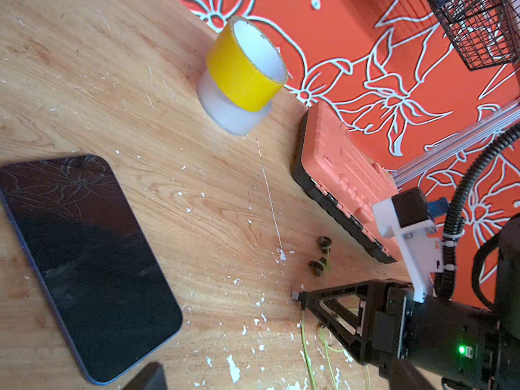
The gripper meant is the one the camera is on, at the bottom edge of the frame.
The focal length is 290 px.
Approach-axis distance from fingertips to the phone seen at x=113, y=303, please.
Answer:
The phone is 3.5 in ahead.
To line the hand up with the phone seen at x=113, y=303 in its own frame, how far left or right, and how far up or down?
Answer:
It's 4.4 in left and 2.1 in down.
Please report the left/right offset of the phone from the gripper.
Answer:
Estimate: 4.4 in left.
